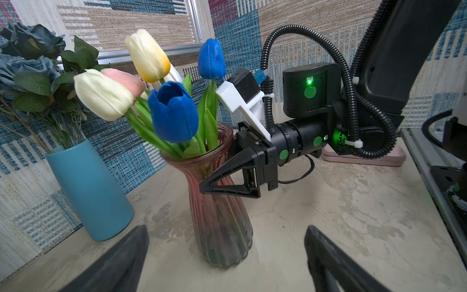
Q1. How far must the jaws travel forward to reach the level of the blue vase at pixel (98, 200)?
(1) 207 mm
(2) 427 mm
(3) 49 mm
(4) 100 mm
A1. (1)

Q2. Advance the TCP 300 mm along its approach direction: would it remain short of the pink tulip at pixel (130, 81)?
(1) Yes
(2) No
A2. (2)

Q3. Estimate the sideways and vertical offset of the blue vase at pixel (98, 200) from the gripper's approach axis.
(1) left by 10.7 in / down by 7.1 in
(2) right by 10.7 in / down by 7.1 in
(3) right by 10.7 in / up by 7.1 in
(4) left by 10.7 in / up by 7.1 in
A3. (1)

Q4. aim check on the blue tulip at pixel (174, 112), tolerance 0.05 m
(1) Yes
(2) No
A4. (2)

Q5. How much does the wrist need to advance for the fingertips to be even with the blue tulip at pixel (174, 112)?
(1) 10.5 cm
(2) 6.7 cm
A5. (2)

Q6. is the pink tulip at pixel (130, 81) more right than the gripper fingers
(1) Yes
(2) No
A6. (2)

